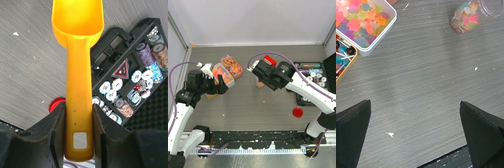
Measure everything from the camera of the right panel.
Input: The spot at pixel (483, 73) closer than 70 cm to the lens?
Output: yes
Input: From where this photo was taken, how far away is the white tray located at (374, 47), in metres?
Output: 0.290 m
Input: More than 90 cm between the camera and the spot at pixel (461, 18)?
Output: no
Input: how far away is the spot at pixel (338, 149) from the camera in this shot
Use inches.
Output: 3.4 in
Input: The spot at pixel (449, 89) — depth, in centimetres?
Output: 38.9 cm
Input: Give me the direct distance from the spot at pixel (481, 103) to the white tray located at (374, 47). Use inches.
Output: 12.6 in
